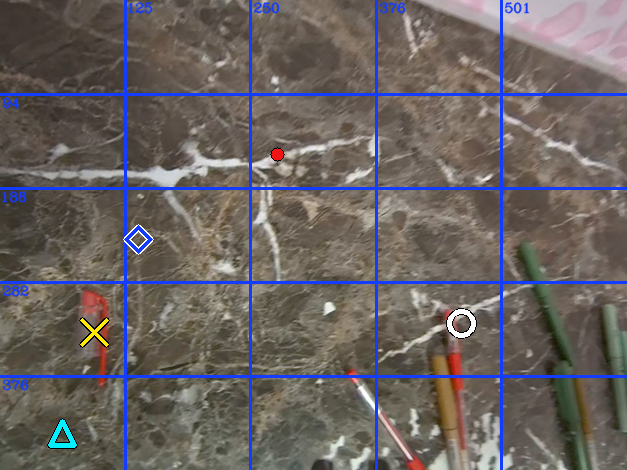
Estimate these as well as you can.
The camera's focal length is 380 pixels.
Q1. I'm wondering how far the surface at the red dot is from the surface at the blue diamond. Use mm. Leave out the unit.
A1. 114

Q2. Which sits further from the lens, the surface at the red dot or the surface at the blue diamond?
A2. surface at the red dot

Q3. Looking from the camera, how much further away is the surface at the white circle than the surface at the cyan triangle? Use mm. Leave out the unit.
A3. 121

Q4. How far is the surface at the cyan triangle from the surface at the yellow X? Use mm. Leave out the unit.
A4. 53

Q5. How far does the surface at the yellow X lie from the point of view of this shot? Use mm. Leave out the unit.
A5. 228

